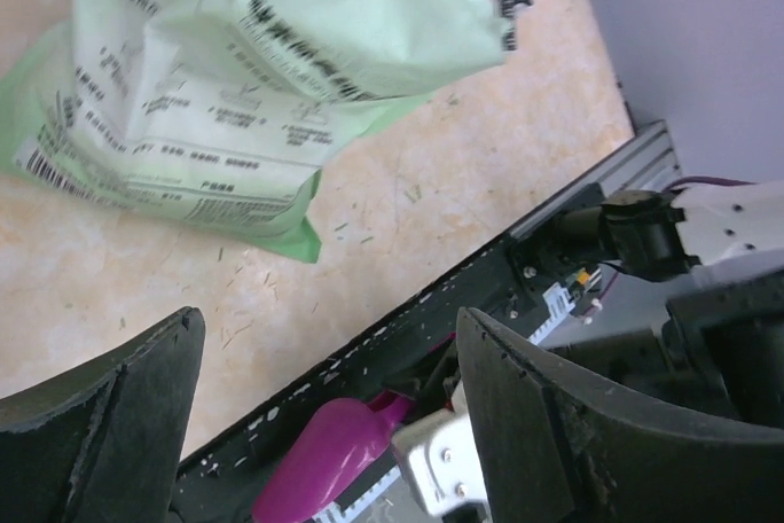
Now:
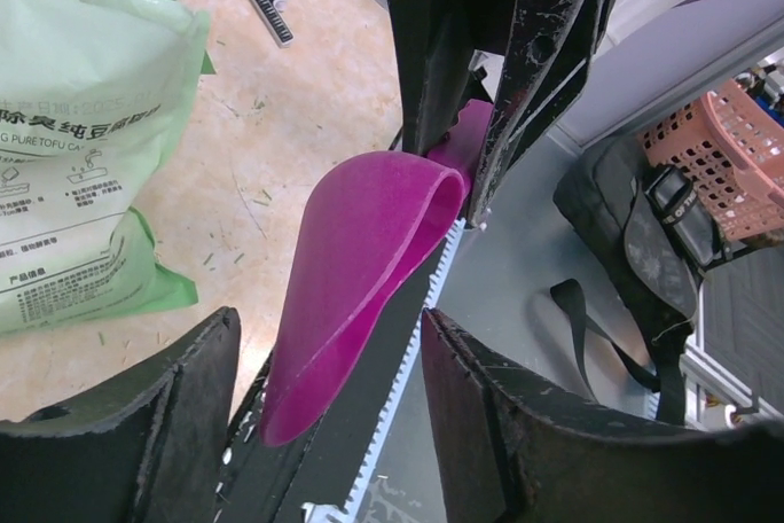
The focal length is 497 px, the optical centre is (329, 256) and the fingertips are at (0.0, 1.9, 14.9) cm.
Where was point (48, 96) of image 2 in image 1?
[352, 52]
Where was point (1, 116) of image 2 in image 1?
[297, 45]
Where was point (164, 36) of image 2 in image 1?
[488, 54]
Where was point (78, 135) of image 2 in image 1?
[345, 93]
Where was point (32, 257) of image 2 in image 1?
[231, 172]
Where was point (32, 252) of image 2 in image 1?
[233, 168]
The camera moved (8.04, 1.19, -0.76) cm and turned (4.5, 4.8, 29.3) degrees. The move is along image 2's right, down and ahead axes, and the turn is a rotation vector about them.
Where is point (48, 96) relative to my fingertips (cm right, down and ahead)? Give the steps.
Match in image 1: (352, 52)
Lens distortion: small
With the camera's turn undone = (352, 52) rotated by (-4.5, -4.8, -29.3) degrees = (221, 118)
Shift in x = 221 - 48 = 173 px
Pixels from centre = 221 - 329 = -108 px
Depth = (focal length * move right - pixels from centre * move ahead) / shift = (497 * 8.04 - (-108) * (-0.76)) / 173 = (3995.88 - 82.08) / 173 = 3913.8 / 173 = 22.6 cm
Right of the camera: about -12.9 cm
Down from the camera: about -7.4 cm
Offset = (right, down, depth) - fingertips = (-12.9, -7.4, 22.6) - (0.0, 1.9, 14.9) = (-12.9, -9.3, 7.7) cm
Between the fingers? no
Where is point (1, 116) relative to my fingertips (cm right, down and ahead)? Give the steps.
Match in image 1: (297, 45)
Lens distortion: small
With the camera's turn undone = (297, 45) rotated by (-4.5, -4.8, -29.3) degrees = (169, 137)
Shift in x = 169 - 1 = 168 px
Pixels from centre = 169 - 329 = -160 px
Depth = (focal length * move right - pixels from centre * move ahead) / shift = (497 * 8.04 - (-160) * (-0.76)) / 168 = (3995.88 - 121.6) / 168 = 3874.28 / 168 = 23.1 cm
Right of the camera: about -15.4 cm
Down from the camera: about -6.6 cm
Offset = (right, down, depth) - fingertips = (-15.4, -6.6, 23.1) - (0.0, 1.9, 14.9) = (-15.4, -8.5, 8.2) cm
Between the fingers? no
